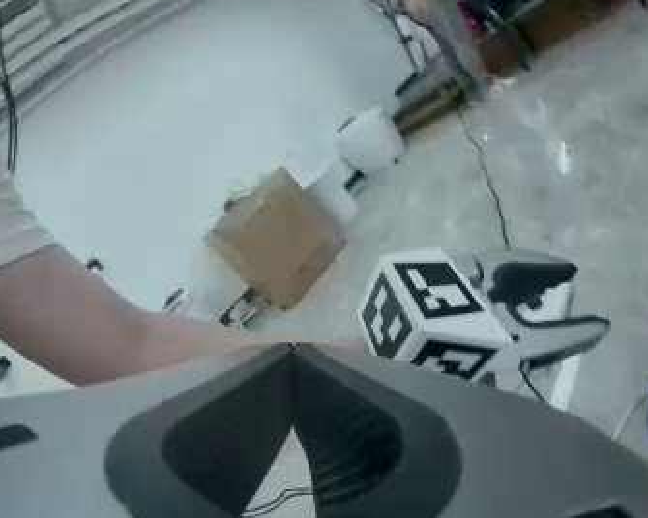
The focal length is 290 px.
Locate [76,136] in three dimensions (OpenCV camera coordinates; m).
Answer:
(-1.958, -0.887, 1.703)

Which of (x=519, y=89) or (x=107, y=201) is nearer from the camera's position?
(x=519, y=89)

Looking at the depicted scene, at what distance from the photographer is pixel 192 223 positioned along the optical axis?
7.160ft

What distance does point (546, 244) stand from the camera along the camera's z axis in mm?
745

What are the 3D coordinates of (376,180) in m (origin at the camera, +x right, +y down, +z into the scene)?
(0.458, -0.661, 2.448)

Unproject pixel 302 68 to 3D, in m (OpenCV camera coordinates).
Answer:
(-0.194, -1.946, 2.591)

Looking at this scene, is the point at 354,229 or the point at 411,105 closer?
the point at 354,229

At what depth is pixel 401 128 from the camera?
2.784 meters

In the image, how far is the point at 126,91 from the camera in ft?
6.073

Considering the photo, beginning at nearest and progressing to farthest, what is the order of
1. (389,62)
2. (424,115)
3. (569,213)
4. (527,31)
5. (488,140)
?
(569,213)
(488,140)
(527,31)
(424,115)
(389,62)

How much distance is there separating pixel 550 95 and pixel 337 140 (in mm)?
1822

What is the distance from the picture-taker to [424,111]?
250.1cm

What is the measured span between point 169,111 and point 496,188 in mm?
2410

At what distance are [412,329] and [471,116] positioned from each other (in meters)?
2.186

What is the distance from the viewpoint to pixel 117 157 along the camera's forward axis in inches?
73.74

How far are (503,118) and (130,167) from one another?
103.29 inches

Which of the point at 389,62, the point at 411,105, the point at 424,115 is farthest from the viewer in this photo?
the point at 389,62

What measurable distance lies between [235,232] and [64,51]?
1.975 meters

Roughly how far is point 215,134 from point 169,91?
570 millimetres

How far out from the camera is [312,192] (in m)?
1.995

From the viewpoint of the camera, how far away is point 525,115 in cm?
126.6

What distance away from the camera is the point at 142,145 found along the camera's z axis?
1.957 m
